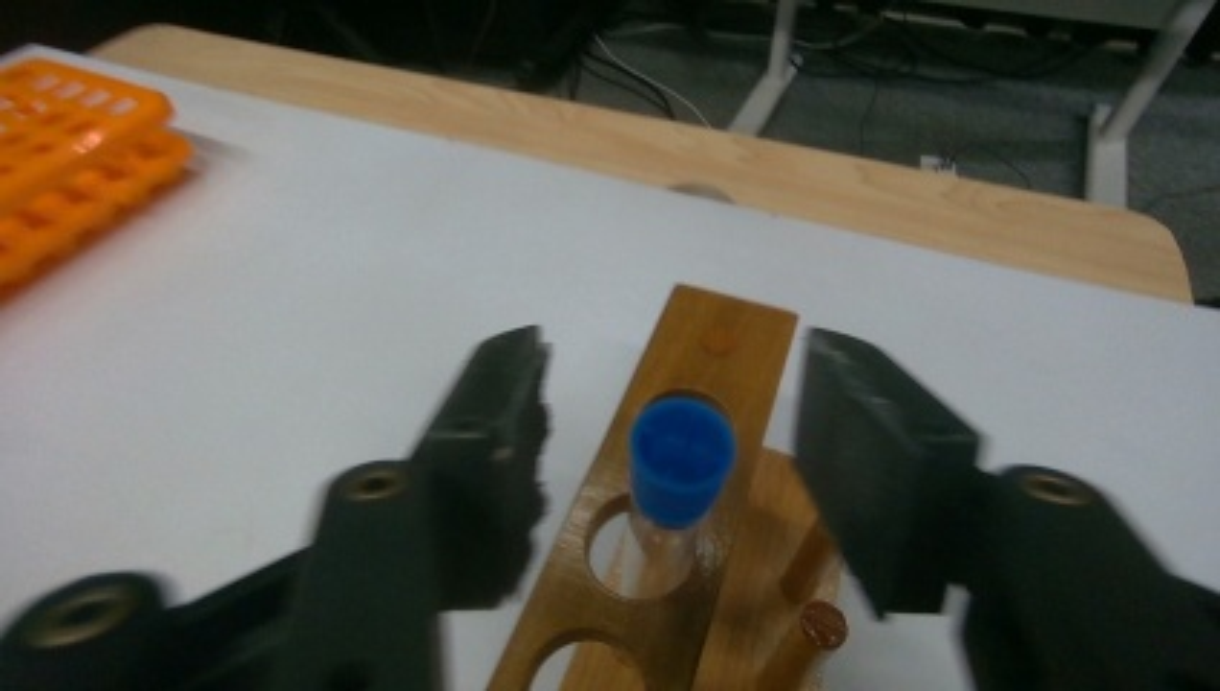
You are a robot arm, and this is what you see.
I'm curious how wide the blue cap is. ~1.5 cm
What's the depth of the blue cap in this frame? ~9.7 cm
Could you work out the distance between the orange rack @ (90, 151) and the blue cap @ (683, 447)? ~36.6 cm
